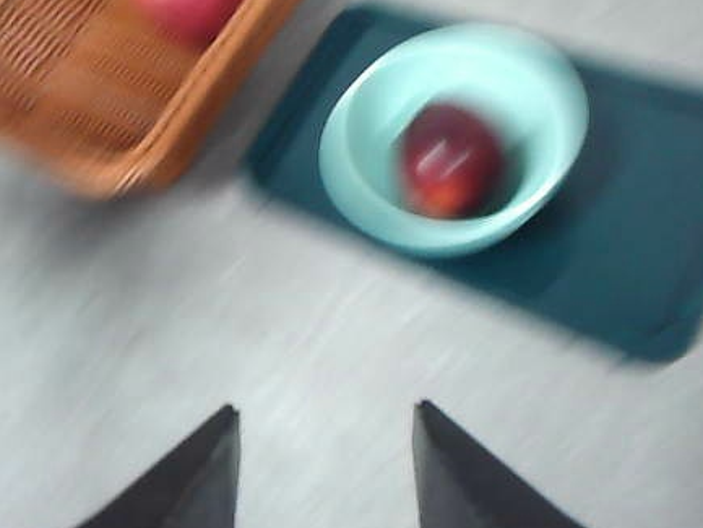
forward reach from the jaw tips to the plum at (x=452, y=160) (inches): 10
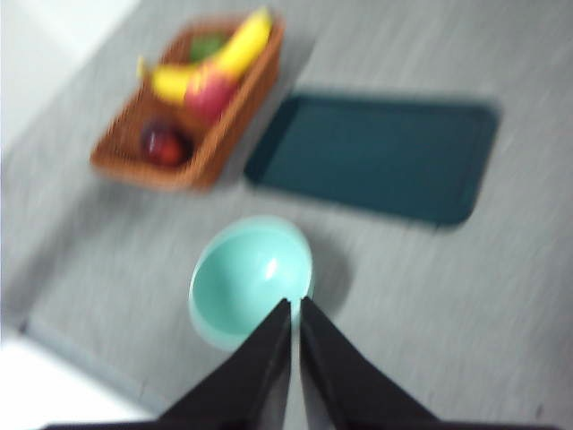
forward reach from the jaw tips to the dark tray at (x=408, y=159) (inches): 12
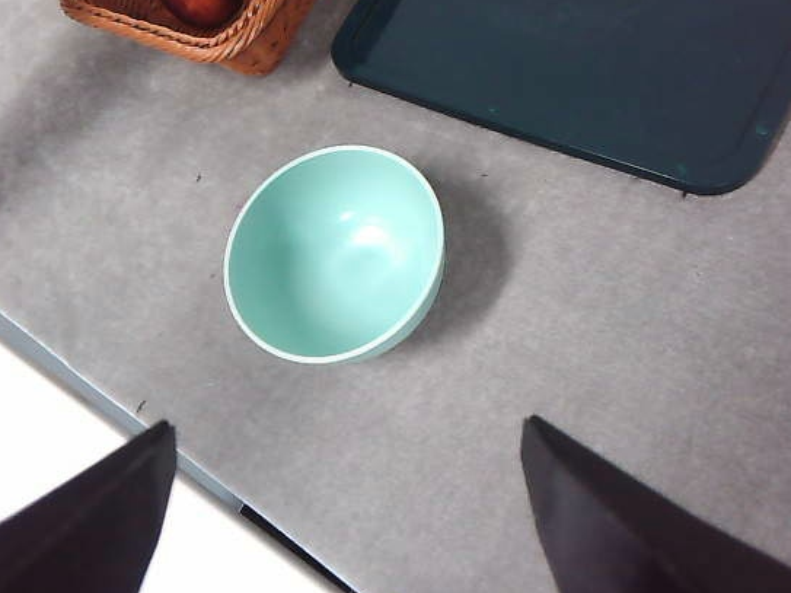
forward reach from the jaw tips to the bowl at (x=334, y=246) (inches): 11
